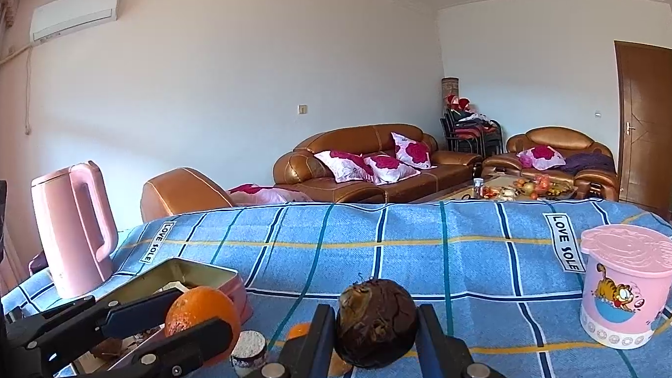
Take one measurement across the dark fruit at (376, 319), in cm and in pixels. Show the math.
Physical size: about 3.4 cm
Edges: (373, 368), (380, 279)
Size in pixels = sqrt((380 - 373)^2 + (368 - 279)^2) = 89 px
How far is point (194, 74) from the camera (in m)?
1.867
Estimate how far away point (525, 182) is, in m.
1.797
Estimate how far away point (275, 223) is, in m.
0.418
